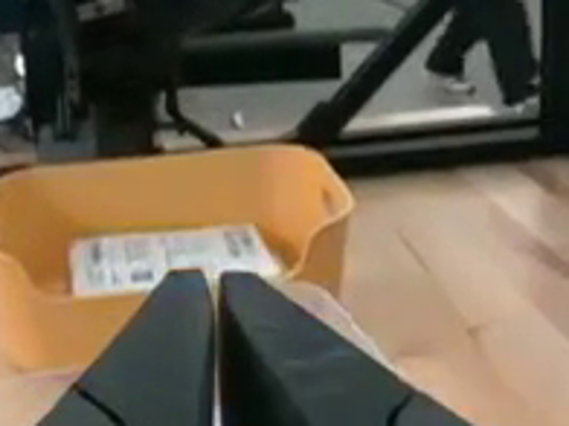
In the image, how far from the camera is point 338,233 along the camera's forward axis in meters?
0.506

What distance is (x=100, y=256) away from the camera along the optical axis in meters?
0.559

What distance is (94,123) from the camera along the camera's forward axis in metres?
0.713

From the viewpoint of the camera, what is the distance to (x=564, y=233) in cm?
63.1

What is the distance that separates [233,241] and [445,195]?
19.7 centimetres

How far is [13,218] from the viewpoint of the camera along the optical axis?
0.553 m

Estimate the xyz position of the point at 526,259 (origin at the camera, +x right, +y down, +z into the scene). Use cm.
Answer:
(14.2, 2.7, 60.2)

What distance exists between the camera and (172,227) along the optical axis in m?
0.596

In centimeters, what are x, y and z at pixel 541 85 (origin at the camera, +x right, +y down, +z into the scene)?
(20.1, -10.4, 79.2)

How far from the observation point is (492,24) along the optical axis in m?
0.817

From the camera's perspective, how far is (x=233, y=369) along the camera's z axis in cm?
9.0

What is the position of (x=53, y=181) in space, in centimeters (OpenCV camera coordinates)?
(-14.4, -2.0, 57.2)

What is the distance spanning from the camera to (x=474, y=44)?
0.824 metres

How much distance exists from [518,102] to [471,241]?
243 mm
